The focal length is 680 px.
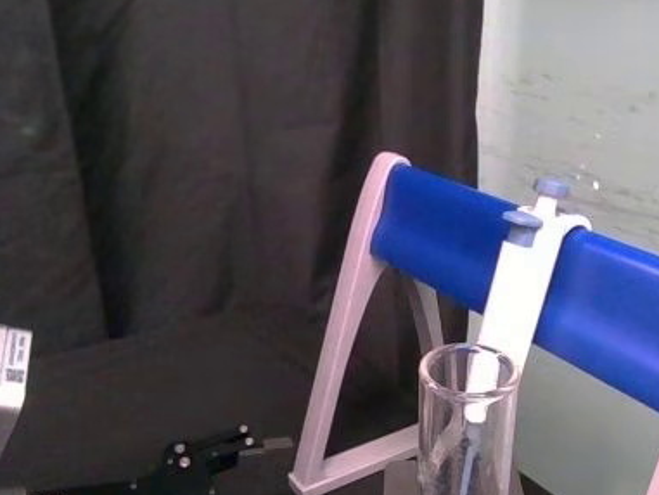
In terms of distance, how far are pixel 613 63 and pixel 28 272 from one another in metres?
0.662

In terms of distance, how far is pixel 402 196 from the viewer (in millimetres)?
479

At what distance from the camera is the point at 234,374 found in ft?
2.402

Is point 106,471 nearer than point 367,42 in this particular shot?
Yes

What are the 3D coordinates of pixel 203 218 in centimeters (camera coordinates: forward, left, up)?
(81.1, 14.4, 3.3)

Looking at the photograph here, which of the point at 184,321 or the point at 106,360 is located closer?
the point at 106,360

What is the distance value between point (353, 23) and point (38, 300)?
460mm

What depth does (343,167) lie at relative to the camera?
85.2cm

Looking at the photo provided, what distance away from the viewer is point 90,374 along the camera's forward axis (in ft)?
2.391

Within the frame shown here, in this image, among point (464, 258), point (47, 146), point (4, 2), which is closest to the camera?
point (464, 258)

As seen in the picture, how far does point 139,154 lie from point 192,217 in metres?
0.095

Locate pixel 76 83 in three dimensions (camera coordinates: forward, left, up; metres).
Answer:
(0.696, 0.245, 0.159)

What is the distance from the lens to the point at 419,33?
817mm

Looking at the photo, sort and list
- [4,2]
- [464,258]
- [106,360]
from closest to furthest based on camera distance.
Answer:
[464,258]
[4,2]
[106,360]

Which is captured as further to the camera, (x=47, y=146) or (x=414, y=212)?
(x=47, y=146)

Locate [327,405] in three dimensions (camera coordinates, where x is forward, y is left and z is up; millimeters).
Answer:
(548, 1, -128)

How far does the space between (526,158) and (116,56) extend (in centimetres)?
50.1

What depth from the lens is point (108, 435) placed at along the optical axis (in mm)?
637

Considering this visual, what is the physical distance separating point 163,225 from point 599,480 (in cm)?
67.0

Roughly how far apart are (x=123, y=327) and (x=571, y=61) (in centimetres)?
60.7

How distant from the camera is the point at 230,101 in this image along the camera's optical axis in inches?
30.47

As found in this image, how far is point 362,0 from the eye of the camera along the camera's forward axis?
791 millimetres

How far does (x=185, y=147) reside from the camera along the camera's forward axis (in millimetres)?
773
